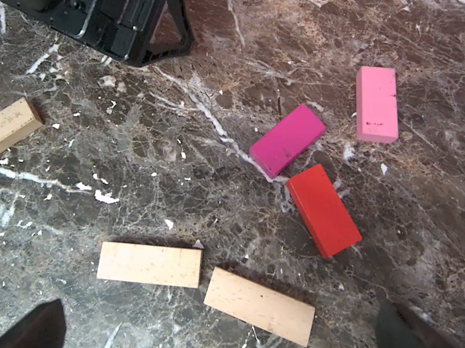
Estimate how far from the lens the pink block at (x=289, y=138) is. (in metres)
0.263
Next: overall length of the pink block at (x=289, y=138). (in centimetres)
6.2
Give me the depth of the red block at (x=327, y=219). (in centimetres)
24.2
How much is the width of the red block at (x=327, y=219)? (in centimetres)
3.2
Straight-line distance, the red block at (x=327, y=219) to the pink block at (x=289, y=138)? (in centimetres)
6.6
